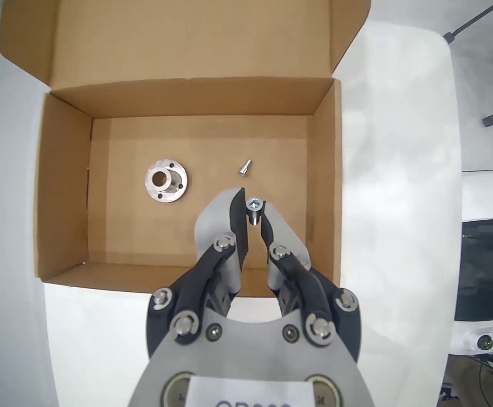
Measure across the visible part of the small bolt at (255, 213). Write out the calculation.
True size ≈ 2.0 cm
Edge pixels: (255, 197), (255, 225)
Size in the image = 225 − 197 = 28 px
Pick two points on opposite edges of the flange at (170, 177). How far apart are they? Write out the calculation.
True size ≈ 5.6 cm
Edge pixels: (150, 195), (183, 167)
Size in the image = √((183 − 150)² + (195 − 167)²) = 43 px
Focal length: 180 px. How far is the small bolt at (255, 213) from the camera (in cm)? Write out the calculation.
Depth = focal length × true size / size in the image = 180 × 2.0 / 28 = 12.9 cm
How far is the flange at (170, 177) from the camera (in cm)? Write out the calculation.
Depth = focal length × true size / size in the image = 180 × 5.6 / 43 = 23.4 cm
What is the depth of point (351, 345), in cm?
6.1
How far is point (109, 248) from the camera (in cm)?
24.3
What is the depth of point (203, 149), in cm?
23.7
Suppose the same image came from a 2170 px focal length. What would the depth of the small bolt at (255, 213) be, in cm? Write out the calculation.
Depth = focal length × true size / size in the image = 2170 × 2.0 / 28 = 155.0 cm
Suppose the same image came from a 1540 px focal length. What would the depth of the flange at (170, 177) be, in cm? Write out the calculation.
Depth = focal length × true size / size in the image = 1540 × 5.6 / 43 = 200.6 cm
